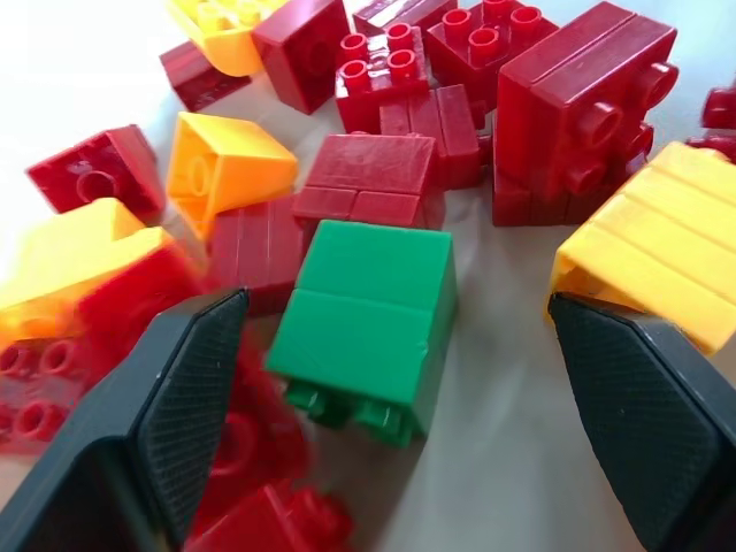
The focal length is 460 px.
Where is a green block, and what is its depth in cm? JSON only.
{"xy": [368, 327], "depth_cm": 9.2}
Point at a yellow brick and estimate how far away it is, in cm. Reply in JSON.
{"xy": [662, 247], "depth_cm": 9.1}
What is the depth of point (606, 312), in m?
0.082
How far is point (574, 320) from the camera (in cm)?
9.1
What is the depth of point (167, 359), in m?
0.065
